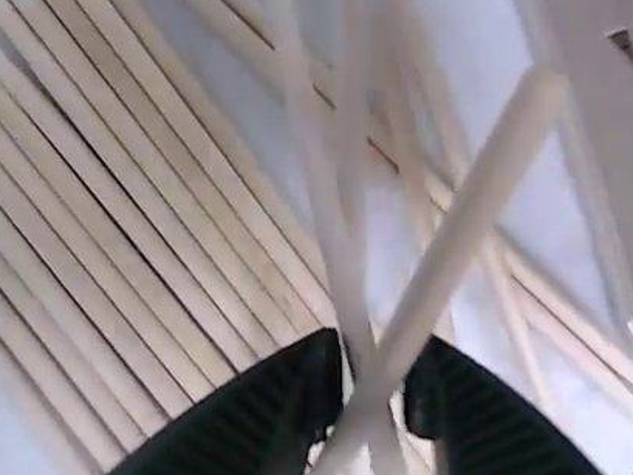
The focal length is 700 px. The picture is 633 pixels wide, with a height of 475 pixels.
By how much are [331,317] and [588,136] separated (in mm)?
75

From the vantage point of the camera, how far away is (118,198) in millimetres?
163

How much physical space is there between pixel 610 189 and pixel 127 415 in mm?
126

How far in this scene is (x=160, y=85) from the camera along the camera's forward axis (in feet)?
0.528

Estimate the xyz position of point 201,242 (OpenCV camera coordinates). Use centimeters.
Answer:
(-2.6, 0.1, 16.5)

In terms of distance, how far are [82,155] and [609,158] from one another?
4.74 inches

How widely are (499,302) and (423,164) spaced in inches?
1.52

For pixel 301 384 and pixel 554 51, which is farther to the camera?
pixel 554 51

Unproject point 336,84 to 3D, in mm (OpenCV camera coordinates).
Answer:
(5, -36, 164)

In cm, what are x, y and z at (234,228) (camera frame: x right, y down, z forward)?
(-1.9, -0.2, 16.4)

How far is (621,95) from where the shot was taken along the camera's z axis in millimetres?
143

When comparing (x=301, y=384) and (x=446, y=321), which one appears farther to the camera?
(x=446, y=321)

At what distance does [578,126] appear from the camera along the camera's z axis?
6.44 inches

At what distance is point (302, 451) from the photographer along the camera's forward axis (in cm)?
11.4

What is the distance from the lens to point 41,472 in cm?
17.1

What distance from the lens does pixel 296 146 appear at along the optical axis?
0.539 ft

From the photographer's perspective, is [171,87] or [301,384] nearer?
[301,384]

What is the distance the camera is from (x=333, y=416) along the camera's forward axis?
0.129 metres

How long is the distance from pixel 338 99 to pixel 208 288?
0.054 m

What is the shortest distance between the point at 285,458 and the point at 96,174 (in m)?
0.088

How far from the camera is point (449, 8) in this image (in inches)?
6.47
